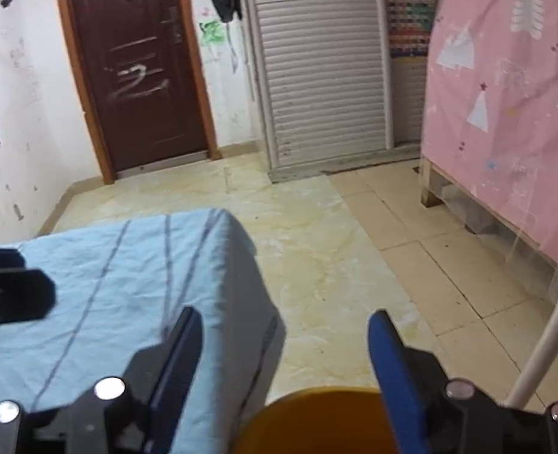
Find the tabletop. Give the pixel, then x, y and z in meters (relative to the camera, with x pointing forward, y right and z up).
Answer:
(134,284), at (0.295, -0.122, -0.048)

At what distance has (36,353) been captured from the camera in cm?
23.7

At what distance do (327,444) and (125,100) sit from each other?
2567 mm

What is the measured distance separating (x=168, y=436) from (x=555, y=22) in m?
1.316

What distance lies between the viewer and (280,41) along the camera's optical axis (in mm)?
1752

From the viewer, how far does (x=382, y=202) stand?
5.963 feet

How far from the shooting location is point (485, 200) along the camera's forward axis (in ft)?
4.043

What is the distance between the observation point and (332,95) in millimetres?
1950

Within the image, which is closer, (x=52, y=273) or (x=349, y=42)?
(x=52, y=273)

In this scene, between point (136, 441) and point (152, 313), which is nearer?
point (136, 441)

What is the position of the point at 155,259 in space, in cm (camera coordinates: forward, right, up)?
(32.3, -11.2, -2.9)

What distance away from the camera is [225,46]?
225.1cm

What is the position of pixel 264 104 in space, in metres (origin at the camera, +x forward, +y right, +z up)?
(1.913, -0.078, 0.652)

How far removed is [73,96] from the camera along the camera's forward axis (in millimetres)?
2206

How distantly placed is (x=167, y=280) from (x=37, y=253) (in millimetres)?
201

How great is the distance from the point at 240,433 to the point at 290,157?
1918 mm

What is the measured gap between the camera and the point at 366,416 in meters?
0.312

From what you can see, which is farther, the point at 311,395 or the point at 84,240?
the point at 84,240
